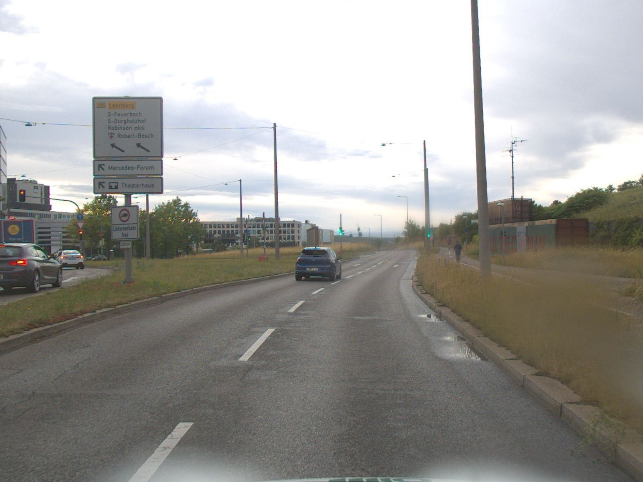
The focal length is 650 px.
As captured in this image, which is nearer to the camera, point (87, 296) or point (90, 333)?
point (90, 333)

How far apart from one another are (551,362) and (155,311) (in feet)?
29.1

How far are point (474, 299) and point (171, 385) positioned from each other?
6591mm

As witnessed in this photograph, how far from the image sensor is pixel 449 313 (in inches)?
508

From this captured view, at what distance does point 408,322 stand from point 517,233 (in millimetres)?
49440

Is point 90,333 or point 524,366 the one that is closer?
point 524,366

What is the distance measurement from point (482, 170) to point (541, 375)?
659 inches

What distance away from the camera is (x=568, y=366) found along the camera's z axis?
6.75 metres

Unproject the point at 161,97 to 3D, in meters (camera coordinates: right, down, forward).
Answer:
(-4.90, -4.20, 20.13)

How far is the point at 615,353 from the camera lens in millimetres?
6762

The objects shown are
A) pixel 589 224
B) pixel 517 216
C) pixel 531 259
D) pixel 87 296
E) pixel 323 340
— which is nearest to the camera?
pixel 323 340

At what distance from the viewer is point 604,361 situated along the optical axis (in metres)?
6.50

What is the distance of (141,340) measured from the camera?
9.76 meters

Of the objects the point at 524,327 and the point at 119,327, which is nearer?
the point at 524,327

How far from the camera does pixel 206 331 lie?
34.7ft

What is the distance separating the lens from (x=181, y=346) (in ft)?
30.4

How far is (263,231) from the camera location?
69.8 meters

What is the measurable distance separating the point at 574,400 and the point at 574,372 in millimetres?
939

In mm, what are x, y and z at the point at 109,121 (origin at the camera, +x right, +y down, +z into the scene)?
(-6457, -3481, 20047)

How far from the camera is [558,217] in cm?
5054

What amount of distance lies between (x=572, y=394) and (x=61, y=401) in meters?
4.71

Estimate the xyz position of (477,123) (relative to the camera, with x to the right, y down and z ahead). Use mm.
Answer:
(5478, -3959, 22619)

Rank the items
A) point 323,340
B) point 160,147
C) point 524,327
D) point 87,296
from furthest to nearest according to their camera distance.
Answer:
point 160,147
point 87,296
point 323,340
point 524,327
